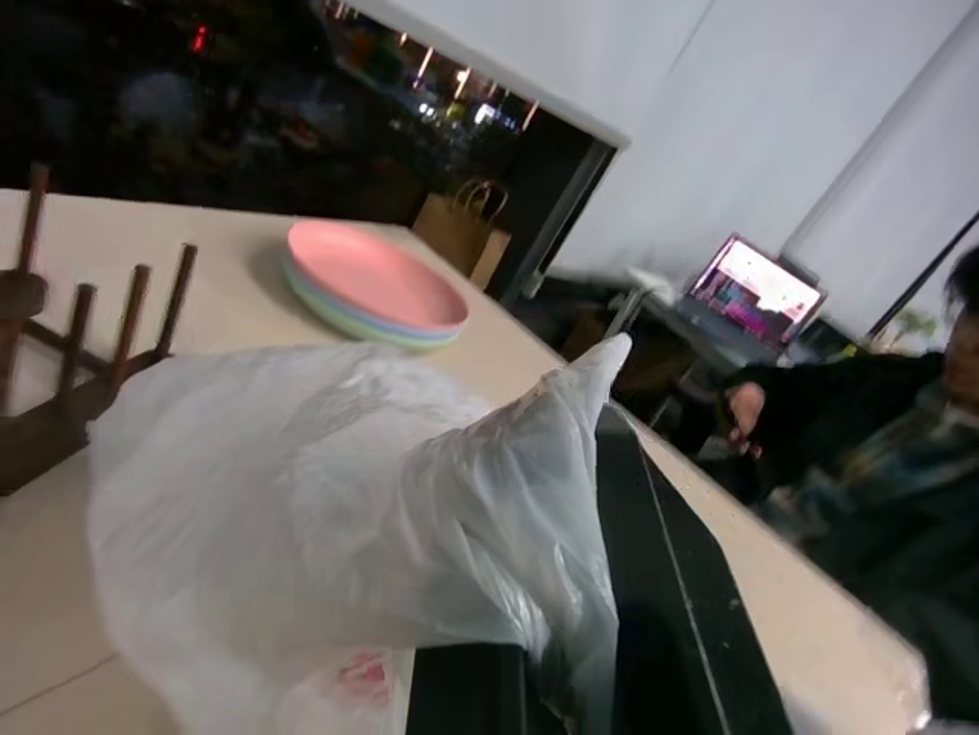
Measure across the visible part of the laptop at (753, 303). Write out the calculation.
Actual size ≈ 31.6 cm
Endpoints: (703, 271), (799, 332)
Apparent size = √((799 − 703)² + (332 − 271)²) = 114 px
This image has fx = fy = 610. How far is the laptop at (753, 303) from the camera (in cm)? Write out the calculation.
Depth = focal length × actual size / apparent size = 610 × 31.6 / 114 = 169.1 cm
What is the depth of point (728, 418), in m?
1.042
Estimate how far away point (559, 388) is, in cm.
7.1
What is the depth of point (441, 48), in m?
0.852
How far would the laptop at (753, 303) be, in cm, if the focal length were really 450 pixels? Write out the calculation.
Depth = focal length × actual size / apparent size = 450 × 31.6 / 114 = 124.7 cm
